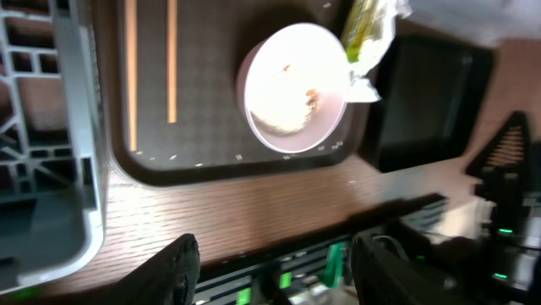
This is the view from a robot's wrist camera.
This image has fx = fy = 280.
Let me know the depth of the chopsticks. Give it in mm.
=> 219 millimeters
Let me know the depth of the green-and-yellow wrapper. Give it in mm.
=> 277 millimeters
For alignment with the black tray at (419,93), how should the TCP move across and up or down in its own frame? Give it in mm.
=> 232 millimeters to the right; 33 millimeters down
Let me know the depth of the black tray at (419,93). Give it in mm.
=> 431 millimeters
